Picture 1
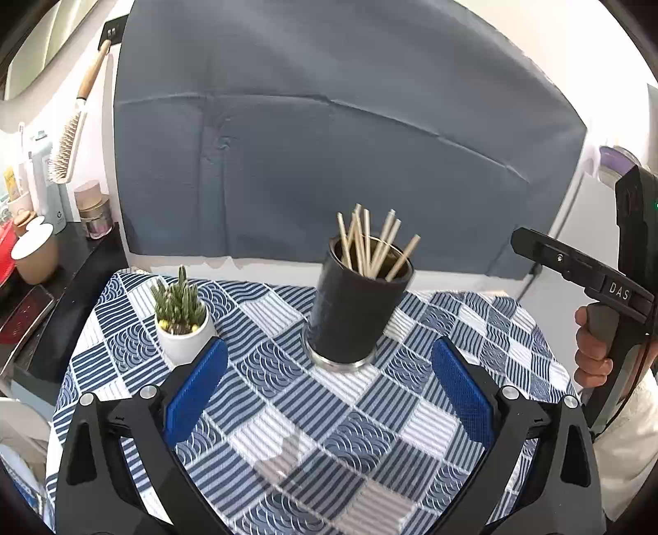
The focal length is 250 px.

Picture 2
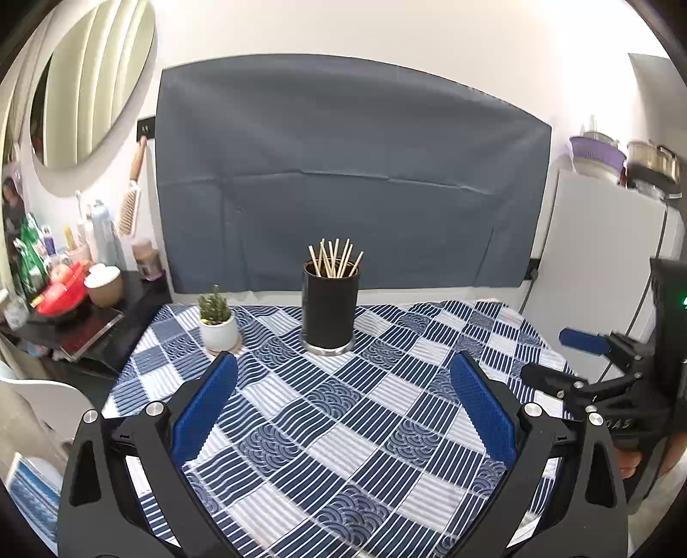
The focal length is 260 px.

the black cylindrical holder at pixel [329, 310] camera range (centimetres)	46.9
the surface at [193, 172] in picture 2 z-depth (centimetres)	52.2
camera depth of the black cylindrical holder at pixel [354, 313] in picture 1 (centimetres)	28.0
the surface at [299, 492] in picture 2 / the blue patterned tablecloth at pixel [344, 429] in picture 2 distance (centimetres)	12.3
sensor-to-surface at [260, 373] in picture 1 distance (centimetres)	30.4
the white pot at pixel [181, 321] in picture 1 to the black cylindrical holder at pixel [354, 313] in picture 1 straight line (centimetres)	20.0
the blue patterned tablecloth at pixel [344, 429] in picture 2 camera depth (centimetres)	35.1
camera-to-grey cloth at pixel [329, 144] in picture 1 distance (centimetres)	37.6
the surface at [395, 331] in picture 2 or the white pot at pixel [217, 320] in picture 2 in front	white pot at pixel [217, 320] in picture 2
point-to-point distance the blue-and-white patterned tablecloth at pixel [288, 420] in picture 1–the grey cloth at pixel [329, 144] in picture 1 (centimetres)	40.2
